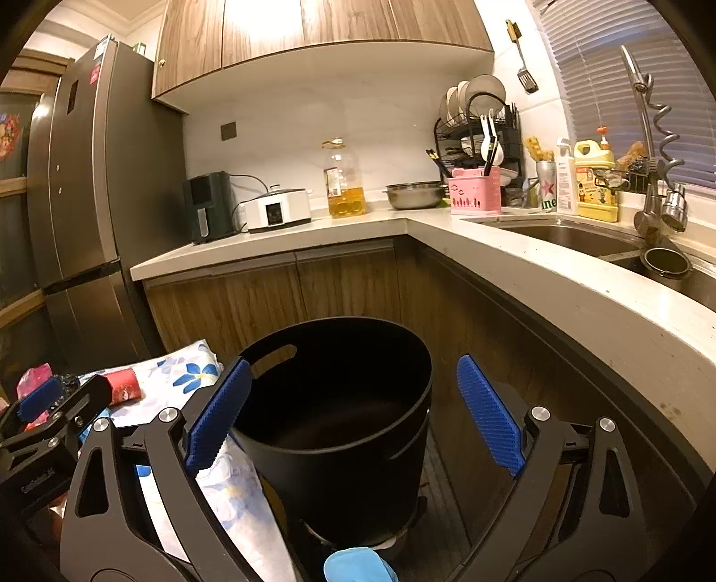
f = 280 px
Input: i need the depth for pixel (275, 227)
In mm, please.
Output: Close to 988 millimeters.
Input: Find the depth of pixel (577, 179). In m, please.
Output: Roughly 0.543 meters from the viewpoint.
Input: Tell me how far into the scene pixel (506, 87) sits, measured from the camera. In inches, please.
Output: I'd say 31.1 inches.
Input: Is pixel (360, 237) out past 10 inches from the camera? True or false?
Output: true
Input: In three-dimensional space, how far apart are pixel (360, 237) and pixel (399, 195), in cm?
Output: About 43.3 centimeters apart.
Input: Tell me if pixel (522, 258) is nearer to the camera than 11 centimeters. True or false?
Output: false
